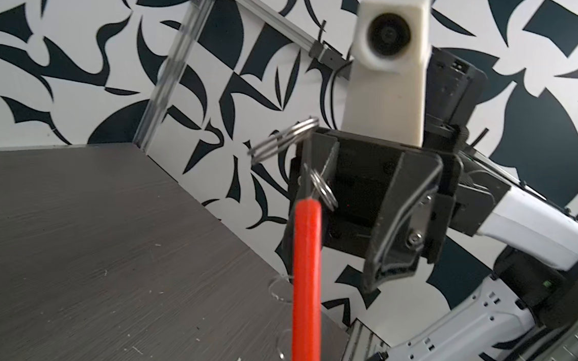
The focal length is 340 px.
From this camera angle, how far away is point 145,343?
485mm

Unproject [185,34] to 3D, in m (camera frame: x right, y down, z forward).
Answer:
(-0.259, -0.345, 0.883)

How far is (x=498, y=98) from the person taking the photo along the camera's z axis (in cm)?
66.4

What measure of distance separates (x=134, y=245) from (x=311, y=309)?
630 millimetres

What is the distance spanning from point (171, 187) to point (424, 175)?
769mm

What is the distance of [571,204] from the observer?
63.9 cm

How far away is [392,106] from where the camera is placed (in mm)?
196

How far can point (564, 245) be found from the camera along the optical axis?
367mm

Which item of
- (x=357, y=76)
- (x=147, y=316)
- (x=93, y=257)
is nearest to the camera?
(x=357, y=76)

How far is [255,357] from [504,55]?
0.694 metres

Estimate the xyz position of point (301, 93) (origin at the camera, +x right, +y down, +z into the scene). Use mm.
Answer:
(32, -190, 809)

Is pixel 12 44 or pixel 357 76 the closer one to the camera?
pixel 357 76

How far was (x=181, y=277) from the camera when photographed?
2.057 feet

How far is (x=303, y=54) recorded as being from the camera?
79.6 cm

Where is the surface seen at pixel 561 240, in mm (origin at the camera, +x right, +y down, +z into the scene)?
(300, 63, 364)

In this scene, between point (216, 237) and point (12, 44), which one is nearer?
point (12, 44)

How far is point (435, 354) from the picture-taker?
44.6cm

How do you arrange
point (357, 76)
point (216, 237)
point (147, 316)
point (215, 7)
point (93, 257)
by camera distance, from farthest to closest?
point (215, 7)
point (216, 237)
point (93, 257)
point (147, 316)
point (357, 76)

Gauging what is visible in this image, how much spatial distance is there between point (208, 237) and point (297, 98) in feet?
1.196

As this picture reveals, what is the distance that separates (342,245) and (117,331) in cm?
41.1

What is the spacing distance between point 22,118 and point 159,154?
338 mm

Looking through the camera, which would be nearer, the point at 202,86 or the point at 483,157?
the point at 483,157

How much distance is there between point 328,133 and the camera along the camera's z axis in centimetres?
20.9
